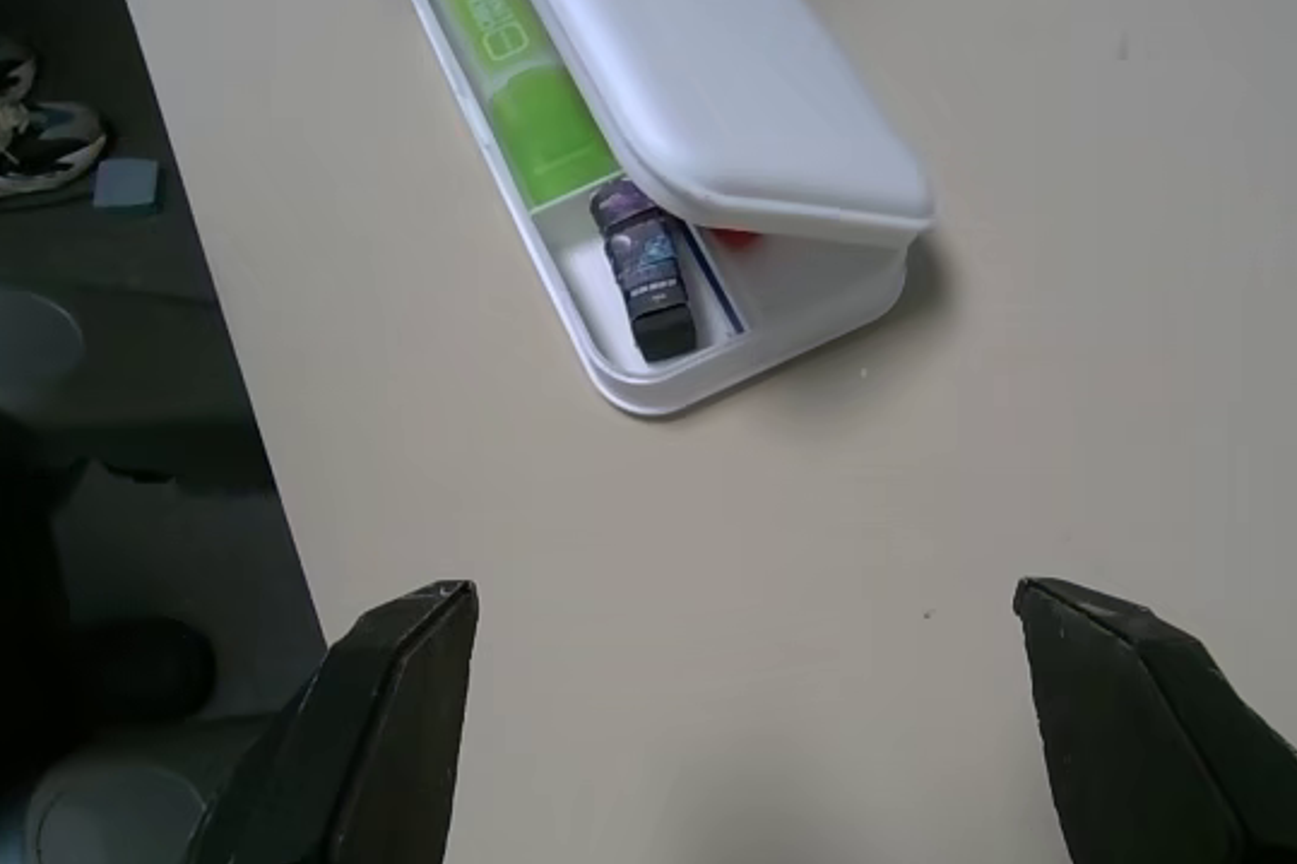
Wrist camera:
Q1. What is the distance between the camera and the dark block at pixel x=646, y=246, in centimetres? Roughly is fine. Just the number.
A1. 24

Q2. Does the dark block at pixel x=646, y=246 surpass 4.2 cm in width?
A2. No.

